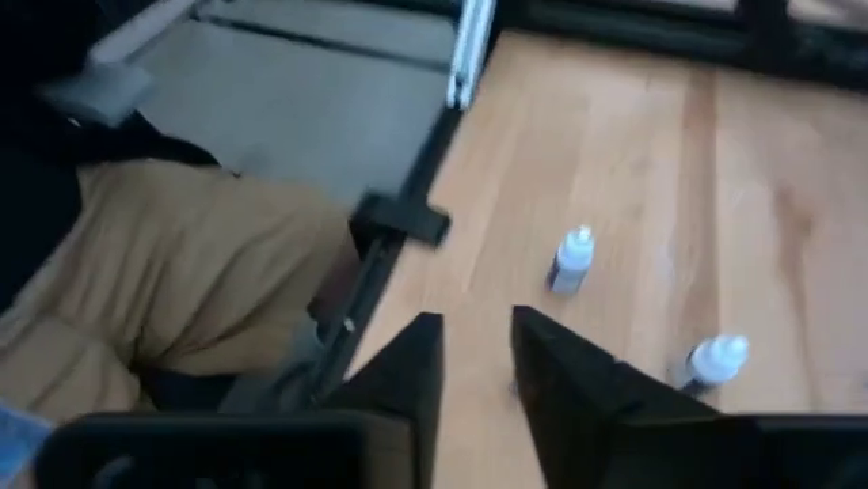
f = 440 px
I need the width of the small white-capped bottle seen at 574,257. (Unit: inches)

Around 0.7 inches across.

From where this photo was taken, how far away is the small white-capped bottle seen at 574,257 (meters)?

Around 0.227 meters.

